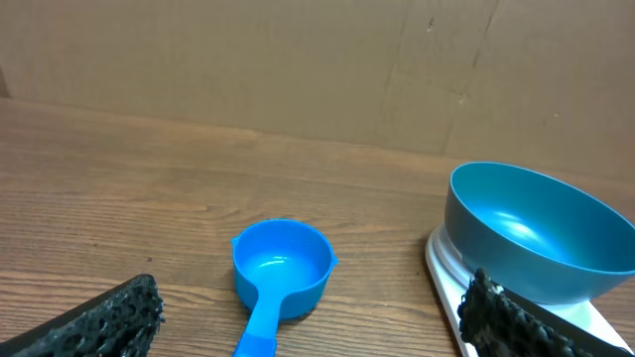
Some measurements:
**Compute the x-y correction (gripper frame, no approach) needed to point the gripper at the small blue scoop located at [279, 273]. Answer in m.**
0.037 metres to the left, 0.144 metres down

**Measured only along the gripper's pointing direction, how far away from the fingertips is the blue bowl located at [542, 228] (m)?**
0.230 metres

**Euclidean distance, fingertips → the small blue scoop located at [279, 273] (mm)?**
223 millimetres

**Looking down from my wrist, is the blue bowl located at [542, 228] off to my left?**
No

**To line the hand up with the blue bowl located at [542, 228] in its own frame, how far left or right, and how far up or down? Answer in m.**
0.253 metres to the right, 0.137 metres down

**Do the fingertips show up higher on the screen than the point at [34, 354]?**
Yes

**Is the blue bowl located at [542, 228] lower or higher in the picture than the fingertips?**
Higher

